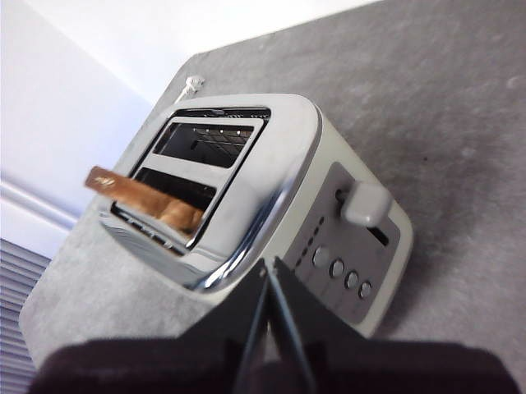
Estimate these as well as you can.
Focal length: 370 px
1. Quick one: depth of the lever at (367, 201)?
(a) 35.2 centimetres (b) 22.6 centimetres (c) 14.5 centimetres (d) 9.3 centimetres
b
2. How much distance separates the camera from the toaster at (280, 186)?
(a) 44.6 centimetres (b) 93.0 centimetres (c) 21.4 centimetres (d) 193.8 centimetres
c
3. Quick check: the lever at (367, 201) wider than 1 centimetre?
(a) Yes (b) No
a
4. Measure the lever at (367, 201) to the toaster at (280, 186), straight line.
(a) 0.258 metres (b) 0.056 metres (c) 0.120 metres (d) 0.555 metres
b
